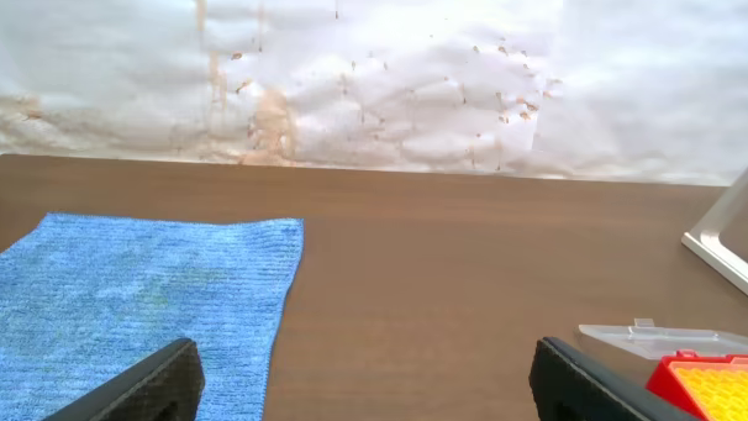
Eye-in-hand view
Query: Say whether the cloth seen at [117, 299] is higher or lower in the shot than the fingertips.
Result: higher
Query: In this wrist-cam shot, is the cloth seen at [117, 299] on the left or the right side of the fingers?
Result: left
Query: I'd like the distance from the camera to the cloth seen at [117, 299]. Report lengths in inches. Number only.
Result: 13.6
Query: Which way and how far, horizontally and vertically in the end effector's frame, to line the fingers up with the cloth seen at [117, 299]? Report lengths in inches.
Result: left: 8.7 and down: 5.7
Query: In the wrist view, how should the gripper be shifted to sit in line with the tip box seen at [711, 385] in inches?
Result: right: 7.9 and down: 4.7
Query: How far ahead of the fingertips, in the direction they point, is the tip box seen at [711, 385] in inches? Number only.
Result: 4.2
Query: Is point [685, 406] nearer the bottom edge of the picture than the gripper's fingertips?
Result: yes
